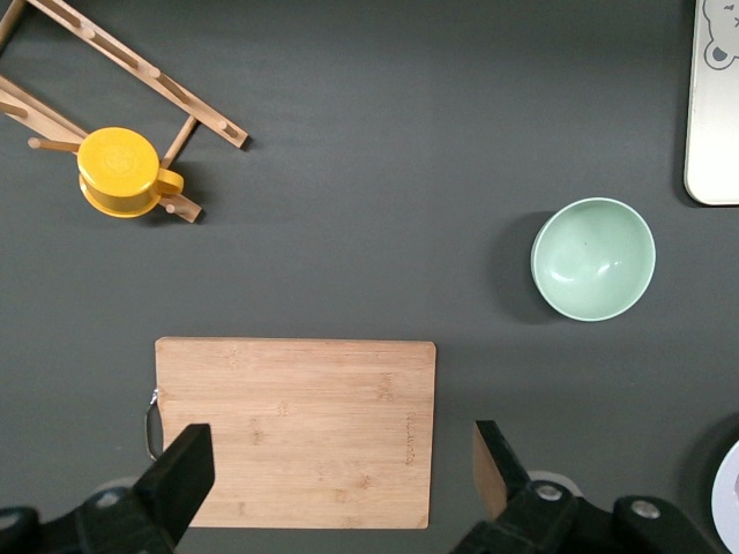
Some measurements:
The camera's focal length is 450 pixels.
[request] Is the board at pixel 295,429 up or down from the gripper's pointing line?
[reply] down
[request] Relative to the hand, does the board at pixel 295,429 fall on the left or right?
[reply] left
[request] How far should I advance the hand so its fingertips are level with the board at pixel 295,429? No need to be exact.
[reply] 36 cm
